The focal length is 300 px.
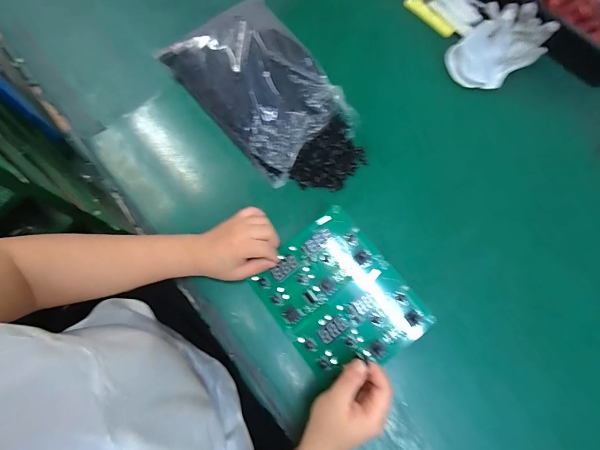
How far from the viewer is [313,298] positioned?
0.41m

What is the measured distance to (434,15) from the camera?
1.920 ft

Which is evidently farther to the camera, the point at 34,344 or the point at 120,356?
the point at 120,356

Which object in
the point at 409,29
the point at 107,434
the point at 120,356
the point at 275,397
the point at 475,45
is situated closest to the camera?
the point at 107,434

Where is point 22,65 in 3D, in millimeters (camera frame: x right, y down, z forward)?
(-472, -271, 515)

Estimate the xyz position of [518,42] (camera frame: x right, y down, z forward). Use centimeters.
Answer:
(40.3, -33.6, 55.8)

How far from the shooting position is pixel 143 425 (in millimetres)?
235

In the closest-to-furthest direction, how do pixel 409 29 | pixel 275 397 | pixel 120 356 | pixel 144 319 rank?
pixel 120 356 < pixel 275 397 < pixel 144 319 < pixel 409 29

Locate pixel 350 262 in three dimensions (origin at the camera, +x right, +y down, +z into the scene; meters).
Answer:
(0.069, 0.051, 0.410)

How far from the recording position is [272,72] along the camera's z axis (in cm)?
45.9

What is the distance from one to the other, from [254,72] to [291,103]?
0.07 m

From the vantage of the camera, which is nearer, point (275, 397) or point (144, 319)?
point (275, 397)

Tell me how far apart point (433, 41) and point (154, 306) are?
0.72m

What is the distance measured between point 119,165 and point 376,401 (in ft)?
1.56

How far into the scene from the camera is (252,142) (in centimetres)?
46.5

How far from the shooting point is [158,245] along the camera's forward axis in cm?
37.6

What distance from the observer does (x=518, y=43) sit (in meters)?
0.56

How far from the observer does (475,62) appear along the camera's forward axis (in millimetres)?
530

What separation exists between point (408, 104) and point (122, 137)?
1.762ft

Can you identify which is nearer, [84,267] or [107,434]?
[107,434]

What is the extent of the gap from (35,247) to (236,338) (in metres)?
0.26

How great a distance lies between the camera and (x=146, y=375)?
0.28 m

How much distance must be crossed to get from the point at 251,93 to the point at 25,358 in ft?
1.32
